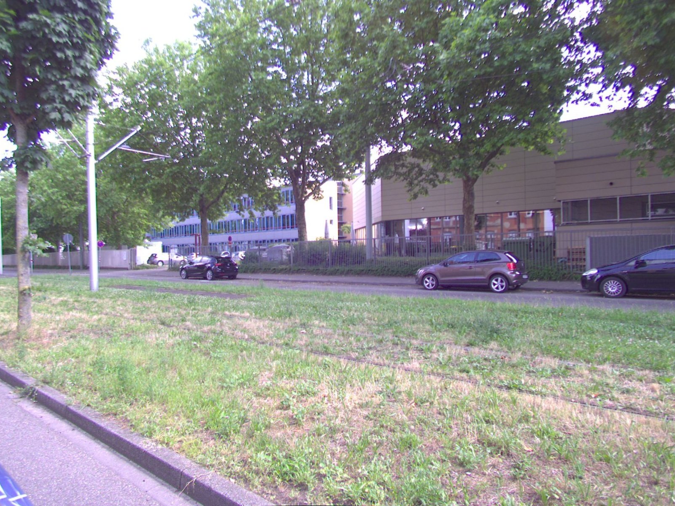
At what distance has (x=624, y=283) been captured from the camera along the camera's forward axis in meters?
12.2

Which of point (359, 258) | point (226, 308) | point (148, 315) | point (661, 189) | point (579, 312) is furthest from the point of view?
point (359, 258)

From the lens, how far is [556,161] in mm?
20009

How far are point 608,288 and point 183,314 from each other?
11.7m

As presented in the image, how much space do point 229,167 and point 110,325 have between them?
2072 cm

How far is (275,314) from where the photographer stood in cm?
900

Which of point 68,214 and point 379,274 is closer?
point 379,274

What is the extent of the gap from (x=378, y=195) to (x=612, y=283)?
68.1ft

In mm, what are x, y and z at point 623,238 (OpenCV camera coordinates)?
(10511, -513, 16030)

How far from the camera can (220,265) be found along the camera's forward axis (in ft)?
78.2

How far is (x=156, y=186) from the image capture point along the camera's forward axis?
3094 centimetres

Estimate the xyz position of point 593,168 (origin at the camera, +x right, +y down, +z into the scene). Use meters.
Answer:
(11.28, -3.61, 19.19)

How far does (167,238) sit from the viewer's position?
75.1m

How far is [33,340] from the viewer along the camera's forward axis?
638 centimetres

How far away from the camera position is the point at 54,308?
11206 millimetres

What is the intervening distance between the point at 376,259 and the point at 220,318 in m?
14.9

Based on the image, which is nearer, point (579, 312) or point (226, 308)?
point (579, 312)

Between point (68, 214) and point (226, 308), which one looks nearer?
point (226, 308)

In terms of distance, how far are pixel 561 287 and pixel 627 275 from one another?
3.04m

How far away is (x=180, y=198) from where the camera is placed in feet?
116

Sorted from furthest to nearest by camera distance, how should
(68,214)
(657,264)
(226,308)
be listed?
(68,214)
(657,264)
(226,308)

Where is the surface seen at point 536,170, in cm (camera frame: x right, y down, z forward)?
(1140, -459, 2473)

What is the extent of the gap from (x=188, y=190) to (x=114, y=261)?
12.0 m
